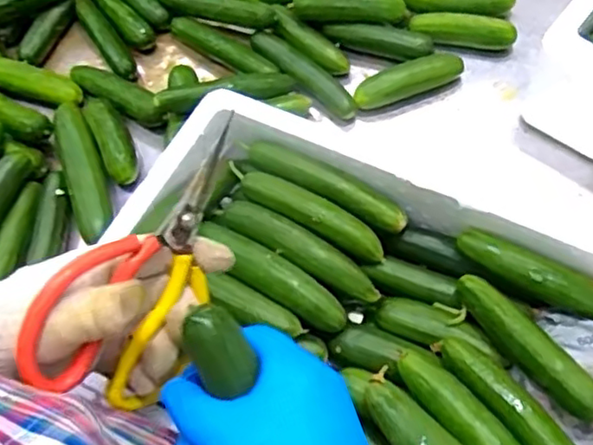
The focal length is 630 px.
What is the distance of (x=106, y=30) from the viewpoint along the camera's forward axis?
75.9 cm

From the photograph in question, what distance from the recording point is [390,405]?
17.23 inches

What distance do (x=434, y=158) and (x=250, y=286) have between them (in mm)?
281

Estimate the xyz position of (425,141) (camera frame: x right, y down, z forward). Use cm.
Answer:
(14.1, -8.8, 67.9)

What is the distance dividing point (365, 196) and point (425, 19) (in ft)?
0.920

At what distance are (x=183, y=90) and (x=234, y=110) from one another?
0.348ft

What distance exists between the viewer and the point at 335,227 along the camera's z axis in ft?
1.660

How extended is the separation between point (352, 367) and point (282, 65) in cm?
35.7

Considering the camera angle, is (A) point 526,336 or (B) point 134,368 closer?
(B) point 134,368

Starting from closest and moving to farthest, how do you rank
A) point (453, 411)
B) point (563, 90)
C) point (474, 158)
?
1. point (453, 411)
2. point (563, 90)
3. point (474, 158)

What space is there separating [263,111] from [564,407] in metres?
0.348

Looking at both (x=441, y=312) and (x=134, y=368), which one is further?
(x=441, y=312)

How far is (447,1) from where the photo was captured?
0.700m

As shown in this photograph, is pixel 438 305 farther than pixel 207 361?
Yes

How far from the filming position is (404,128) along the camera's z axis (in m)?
0.685

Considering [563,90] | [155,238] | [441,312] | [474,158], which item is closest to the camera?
[155,238]

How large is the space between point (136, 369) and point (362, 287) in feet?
0.612

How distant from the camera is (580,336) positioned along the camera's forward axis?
1.520 ft

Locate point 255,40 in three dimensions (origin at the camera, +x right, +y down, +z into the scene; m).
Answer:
(-0.046, -0.208, 0.722)

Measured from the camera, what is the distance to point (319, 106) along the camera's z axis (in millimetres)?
678

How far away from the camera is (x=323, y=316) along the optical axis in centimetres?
48.6

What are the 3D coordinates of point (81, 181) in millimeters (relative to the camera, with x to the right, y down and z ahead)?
(-209, -40, 636)

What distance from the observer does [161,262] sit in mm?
402
